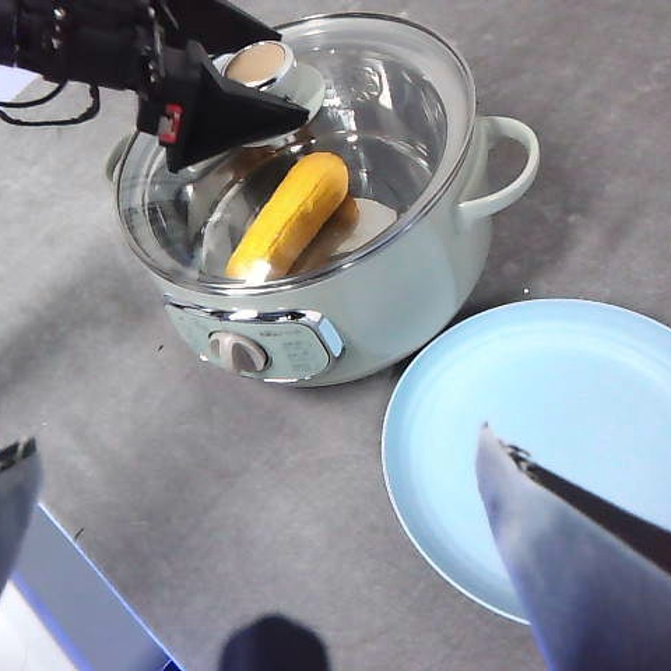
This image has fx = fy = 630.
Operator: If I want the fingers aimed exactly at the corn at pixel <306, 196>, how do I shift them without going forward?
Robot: 3.1 cm right, 0.2 cm up.
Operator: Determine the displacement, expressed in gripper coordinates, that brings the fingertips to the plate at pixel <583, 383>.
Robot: 20.0 cm right, 10.0 cm down, 24.2 cm forward.
